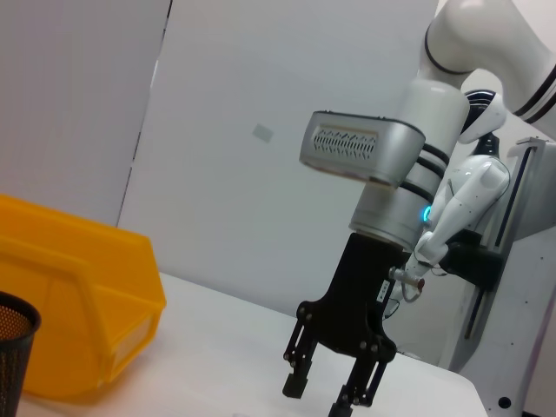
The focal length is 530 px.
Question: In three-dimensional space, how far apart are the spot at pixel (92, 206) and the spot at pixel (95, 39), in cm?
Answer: 26.6

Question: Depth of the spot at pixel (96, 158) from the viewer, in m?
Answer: 0.868

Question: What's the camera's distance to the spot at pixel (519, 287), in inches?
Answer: 75.0

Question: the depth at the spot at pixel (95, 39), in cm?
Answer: 84.5

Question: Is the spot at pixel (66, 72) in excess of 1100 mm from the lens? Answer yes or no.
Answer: no

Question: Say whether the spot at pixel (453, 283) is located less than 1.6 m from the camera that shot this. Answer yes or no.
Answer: no

